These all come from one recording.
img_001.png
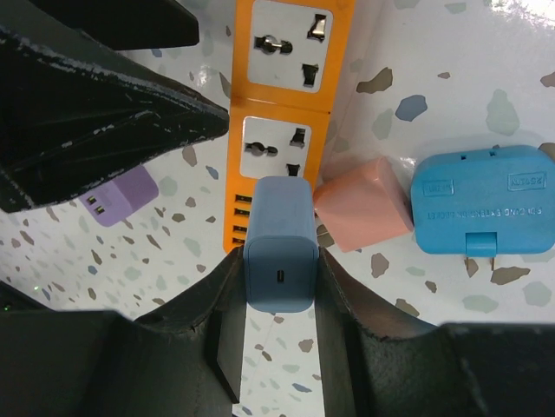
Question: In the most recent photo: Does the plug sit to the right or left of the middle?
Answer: left

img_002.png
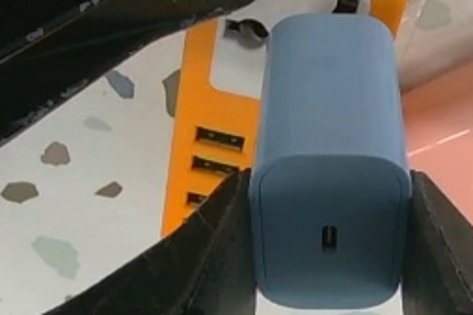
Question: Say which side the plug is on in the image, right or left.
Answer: right

